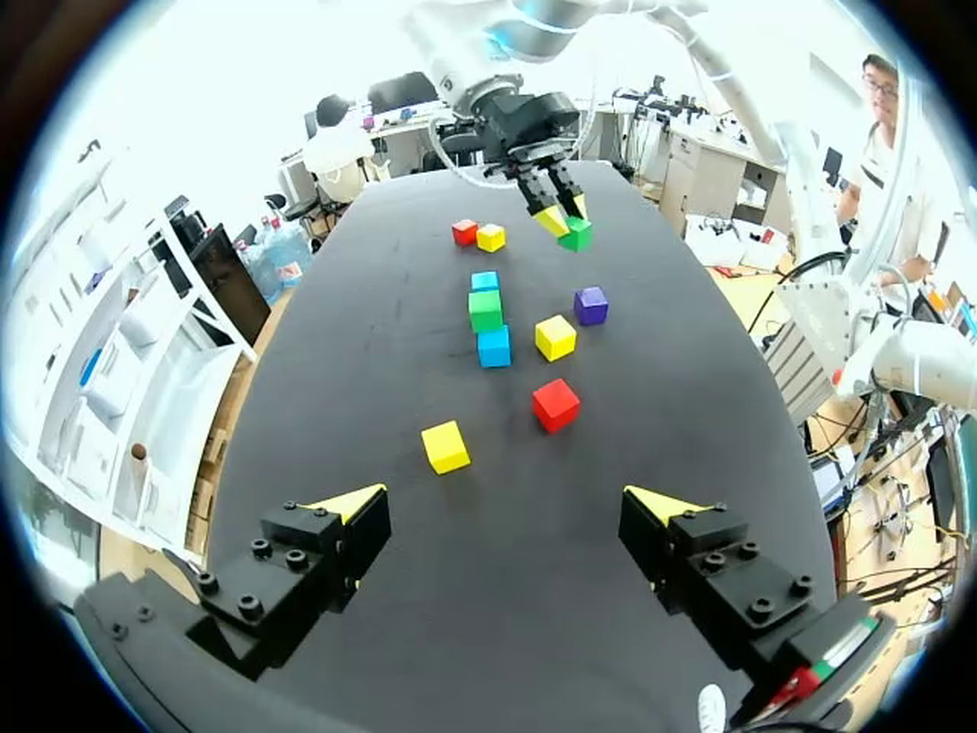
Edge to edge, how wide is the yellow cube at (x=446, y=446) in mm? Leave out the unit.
32

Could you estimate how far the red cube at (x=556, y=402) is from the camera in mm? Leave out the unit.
269

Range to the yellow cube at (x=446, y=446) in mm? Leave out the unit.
251

